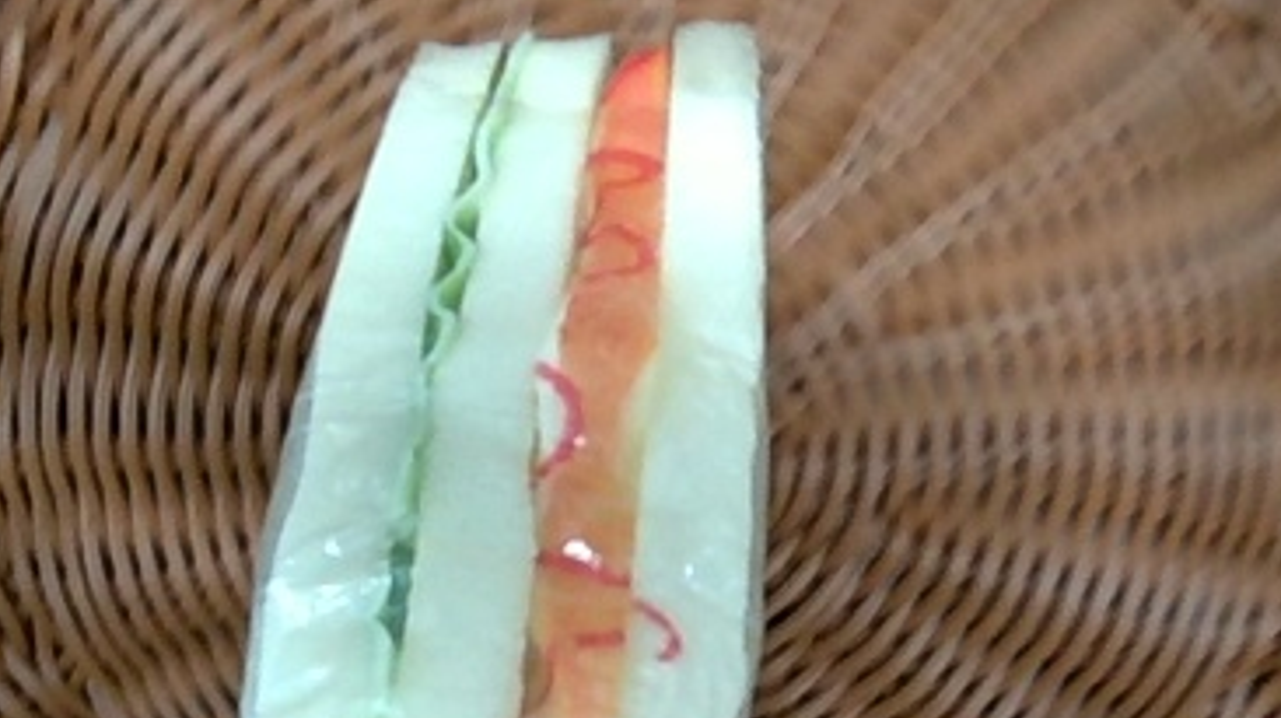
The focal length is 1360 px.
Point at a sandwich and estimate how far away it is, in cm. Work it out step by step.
Position in the image: (505, 702)
Endpoints: (250, 653), (748, 698)
Span in pixels = √((748 - 250)² + (698 - 653)²) = 500 px
Physical span ≈ 5.0 cm
Depth = focal length · physical span / span in pixels = 1360 · 5.0 / 500 = 13.6 cm
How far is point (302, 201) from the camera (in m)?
0.214
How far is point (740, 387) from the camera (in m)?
0.149
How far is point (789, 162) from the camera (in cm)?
20.8
